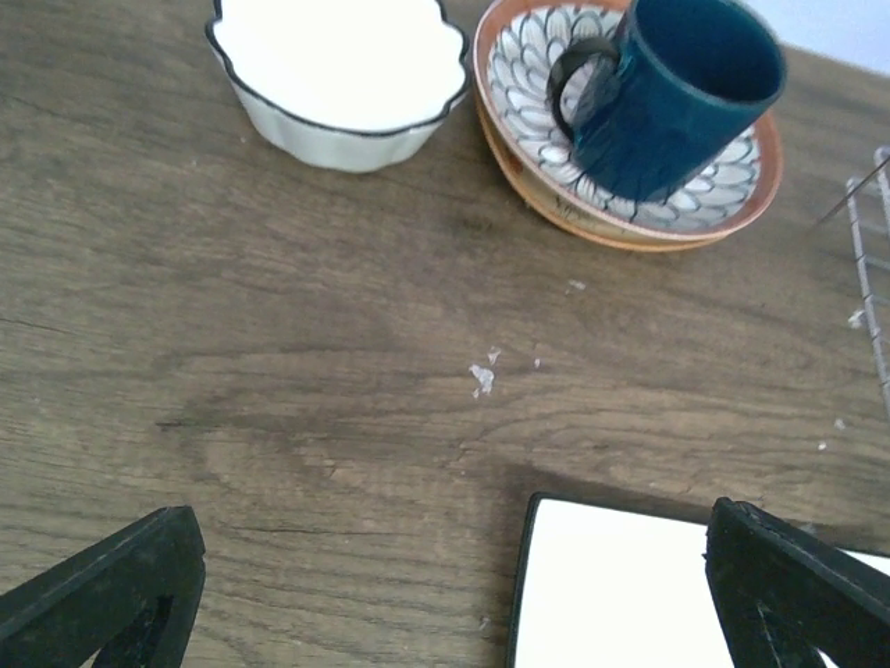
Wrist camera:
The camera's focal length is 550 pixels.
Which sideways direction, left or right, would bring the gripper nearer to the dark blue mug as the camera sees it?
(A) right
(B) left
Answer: A
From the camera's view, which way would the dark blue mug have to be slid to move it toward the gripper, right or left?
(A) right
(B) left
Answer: B
